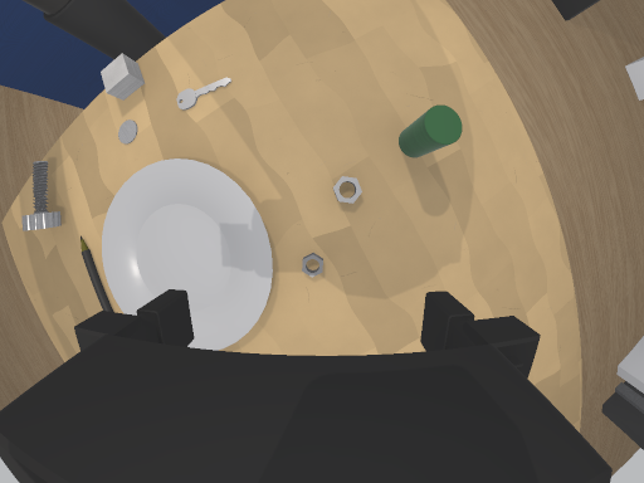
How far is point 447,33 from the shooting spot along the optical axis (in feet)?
0.665

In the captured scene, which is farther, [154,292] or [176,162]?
[154,292]

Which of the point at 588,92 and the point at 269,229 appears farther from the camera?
the point at 588,92

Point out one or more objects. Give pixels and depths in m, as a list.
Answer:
- coin [127, 131]: 0.216 m
- pen [94, 277]: 0.231 m
- cylinder [430, 131]: 0.156 m
- plate [189, 248]: 0.230 m
- cube [122, 77]: 0.184 m
- key [193, 94]: 0.211 m

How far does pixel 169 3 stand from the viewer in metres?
0.401

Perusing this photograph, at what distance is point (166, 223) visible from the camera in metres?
0.227

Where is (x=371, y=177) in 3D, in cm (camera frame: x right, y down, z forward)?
(3.9, -5.0, 22.4)

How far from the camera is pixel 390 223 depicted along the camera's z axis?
0.230 m

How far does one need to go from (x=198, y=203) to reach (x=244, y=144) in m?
0.061

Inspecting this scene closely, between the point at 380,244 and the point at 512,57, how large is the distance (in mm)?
1272

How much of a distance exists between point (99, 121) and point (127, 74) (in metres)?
0.068

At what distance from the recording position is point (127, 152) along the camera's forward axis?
0.221m

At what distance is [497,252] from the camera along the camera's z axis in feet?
0.762

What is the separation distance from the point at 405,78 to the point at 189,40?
19.8cm

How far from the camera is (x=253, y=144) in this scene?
22.1 centimetres

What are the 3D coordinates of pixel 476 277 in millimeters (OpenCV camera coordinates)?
(138, 32, 236)

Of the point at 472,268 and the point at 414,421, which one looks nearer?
the point at 414,421

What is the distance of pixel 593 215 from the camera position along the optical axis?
0.976 meters
